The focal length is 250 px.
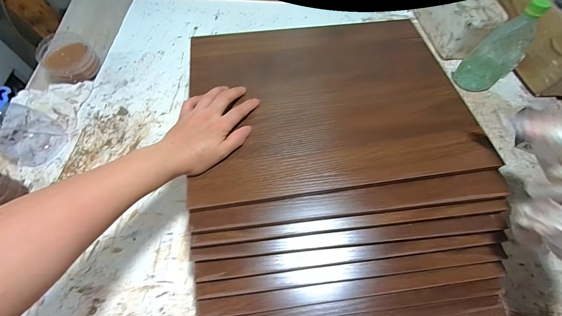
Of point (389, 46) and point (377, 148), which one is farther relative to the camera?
point (389, 46)

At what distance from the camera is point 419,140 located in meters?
0.362

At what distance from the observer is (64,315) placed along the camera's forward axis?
37.1cm

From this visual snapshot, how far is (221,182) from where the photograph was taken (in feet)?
1.064

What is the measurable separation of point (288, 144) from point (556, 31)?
660mm

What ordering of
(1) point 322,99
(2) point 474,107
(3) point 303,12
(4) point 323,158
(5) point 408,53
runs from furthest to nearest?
(3) point 303,12 → (2) point 474,107 → (5) point 408,53 → (1) point 322,99 → (4) point 323,158

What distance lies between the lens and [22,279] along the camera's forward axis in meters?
0.175

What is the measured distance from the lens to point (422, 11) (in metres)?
0.692

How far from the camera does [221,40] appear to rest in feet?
1.504

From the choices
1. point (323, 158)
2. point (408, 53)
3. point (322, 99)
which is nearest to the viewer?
point (323, 158)

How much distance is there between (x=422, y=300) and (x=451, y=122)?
26.1 centimetres

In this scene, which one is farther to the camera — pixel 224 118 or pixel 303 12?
pixel 303 12

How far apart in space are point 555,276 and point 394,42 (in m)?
0.469

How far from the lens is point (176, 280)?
394 millimetres

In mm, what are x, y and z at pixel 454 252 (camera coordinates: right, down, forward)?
(242, 132, 353)

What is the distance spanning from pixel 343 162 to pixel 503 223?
0.238 meters

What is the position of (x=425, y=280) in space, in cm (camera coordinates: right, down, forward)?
(20.3, 17.1, 35.5)

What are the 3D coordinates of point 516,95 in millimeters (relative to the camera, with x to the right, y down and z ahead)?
(563, -149, 605)

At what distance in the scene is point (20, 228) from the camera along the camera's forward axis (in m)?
0.183

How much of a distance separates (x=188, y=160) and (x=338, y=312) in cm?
28.3

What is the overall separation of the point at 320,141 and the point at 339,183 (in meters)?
0.067

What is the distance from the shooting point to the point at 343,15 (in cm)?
72.4
